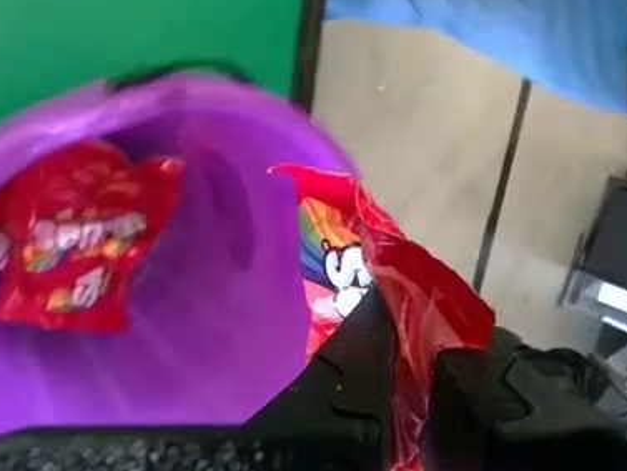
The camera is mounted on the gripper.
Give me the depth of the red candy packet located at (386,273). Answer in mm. 97 millimetres
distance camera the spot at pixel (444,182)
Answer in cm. 180.4 centimetres
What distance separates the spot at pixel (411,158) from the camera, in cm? 165.2 centimetres
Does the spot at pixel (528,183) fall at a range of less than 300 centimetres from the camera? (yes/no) yes
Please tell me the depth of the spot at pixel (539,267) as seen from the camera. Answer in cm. 251.8 centimetres
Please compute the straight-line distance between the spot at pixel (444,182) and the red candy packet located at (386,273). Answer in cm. 177.1 centimetres
